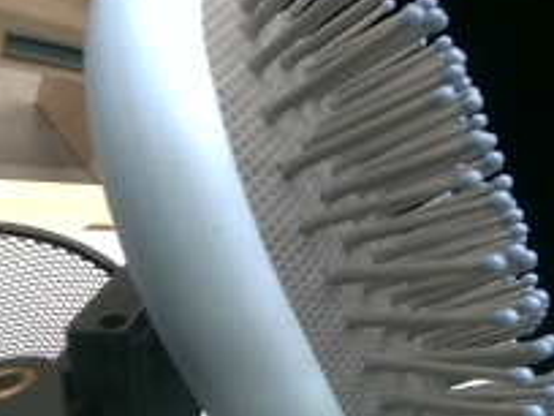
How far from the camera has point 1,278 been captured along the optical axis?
0.230m

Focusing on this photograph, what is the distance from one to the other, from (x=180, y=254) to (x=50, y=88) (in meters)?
2.089

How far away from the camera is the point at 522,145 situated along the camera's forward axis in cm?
123.8

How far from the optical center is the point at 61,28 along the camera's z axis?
142.1 cm

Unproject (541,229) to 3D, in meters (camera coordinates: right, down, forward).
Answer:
(0.571, 0.047, 1.206)

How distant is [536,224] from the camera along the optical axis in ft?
3.983

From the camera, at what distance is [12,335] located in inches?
9.15

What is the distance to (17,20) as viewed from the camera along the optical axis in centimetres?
136.3

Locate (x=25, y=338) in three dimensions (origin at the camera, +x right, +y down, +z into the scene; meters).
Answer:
(-0.093, 0.049, 0.234)

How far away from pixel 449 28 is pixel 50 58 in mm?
940

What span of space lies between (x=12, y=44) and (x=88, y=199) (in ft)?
3.427

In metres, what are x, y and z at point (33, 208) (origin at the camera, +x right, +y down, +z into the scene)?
(-0.178, 0.000, 0.465)

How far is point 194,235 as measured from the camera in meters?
0.071

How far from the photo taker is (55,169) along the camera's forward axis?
5.725 ft

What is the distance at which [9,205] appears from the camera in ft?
1.494
